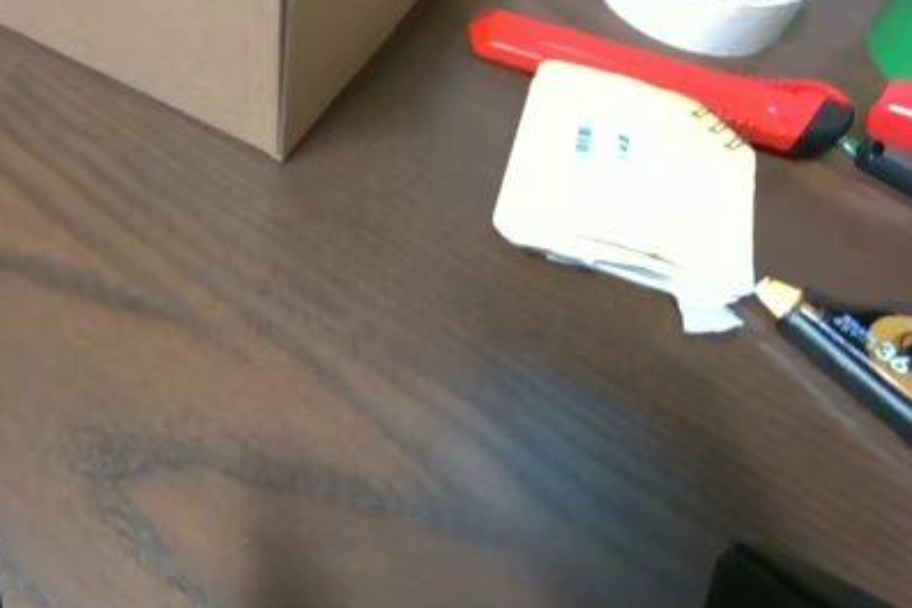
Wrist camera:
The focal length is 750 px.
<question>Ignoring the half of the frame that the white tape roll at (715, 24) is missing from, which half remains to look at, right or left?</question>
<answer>Right.</answer>
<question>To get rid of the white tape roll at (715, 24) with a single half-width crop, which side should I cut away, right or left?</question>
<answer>Right.</answer>
